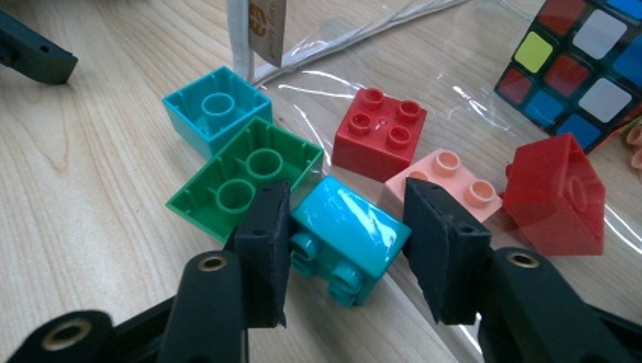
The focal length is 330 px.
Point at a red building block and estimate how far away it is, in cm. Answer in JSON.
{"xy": [377, 135], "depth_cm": 13.3}
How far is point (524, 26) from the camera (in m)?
0.22
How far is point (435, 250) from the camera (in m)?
0.08
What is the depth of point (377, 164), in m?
0.13
